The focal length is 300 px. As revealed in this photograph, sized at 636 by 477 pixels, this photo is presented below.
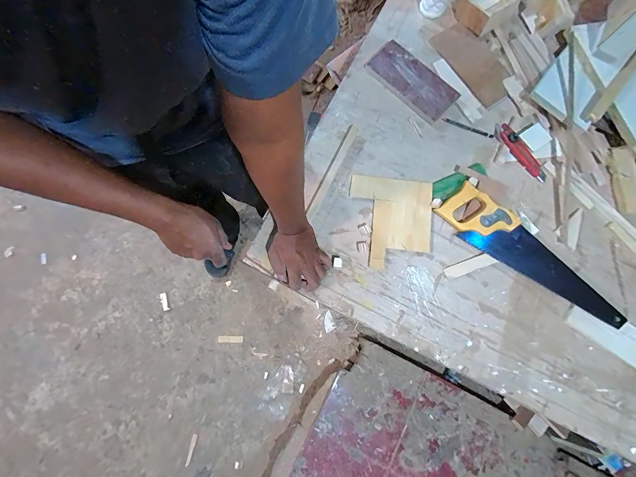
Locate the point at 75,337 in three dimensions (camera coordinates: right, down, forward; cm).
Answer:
(-97.6, 39.9, 121.6)

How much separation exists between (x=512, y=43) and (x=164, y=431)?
1.67m

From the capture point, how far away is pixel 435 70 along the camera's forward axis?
0.72 m

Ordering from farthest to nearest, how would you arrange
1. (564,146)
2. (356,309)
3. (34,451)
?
(34,451) → (564,146) → (356,309)

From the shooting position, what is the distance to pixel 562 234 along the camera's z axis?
0.65 m

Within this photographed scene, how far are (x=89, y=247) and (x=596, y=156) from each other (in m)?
1.74

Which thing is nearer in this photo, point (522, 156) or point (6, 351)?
point (522, 156)

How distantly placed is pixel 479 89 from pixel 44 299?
67.43 inches

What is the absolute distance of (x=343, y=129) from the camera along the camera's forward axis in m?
0.69

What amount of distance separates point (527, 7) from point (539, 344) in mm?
813

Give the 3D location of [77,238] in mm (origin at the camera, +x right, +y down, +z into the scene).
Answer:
(-1042, 1, 1309)

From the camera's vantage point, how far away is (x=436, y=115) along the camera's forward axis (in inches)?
26.81

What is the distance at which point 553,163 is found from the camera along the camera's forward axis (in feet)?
2.25

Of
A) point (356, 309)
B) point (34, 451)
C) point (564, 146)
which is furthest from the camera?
point (34, 451)

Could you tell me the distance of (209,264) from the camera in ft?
4.31

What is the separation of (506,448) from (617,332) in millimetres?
783

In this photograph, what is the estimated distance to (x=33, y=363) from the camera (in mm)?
1195

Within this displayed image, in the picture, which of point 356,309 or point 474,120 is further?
point 474,120

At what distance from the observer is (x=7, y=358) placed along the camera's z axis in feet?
3.91

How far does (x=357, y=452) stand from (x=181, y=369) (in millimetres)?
732

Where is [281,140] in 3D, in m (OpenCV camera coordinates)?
(-0.040, -0.108, 0.334)

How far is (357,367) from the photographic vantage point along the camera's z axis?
3.744 feet
